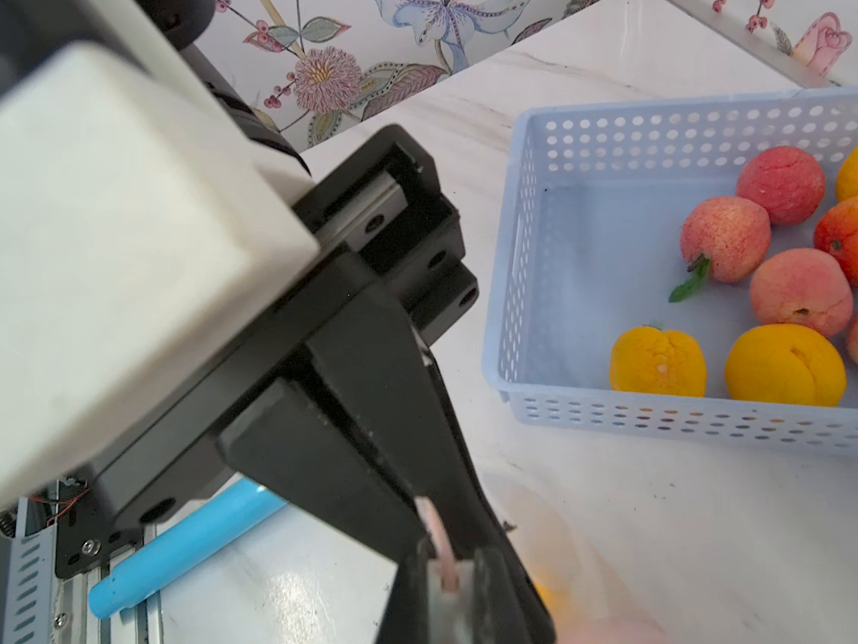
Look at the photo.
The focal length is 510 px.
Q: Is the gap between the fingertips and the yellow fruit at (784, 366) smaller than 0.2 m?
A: No.
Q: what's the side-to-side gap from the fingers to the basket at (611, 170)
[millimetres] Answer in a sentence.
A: The left/right gap between the gripper fingers and the basket at (611, 170) measures 150 mm right.
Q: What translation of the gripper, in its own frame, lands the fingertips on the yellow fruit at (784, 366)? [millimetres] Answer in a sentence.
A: Using the gripper's own axes, the move from the fingertips to the yellow fruit at (784, 366) is 208 mm right, 90 mm down and 204 mm forward.
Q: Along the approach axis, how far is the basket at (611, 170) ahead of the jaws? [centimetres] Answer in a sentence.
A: The approach depth from the fingertips to the basket at (611, 170) is about 41.0 cm.
